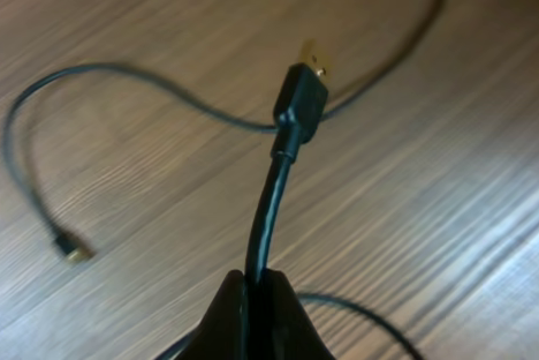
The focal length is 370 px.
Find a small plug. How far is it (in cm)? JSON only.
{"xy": [73, 248], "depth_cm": 32.1}
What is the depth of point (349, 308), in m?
0.34
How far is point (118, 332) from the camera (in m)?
0.33
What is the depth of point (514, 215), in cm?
34.9
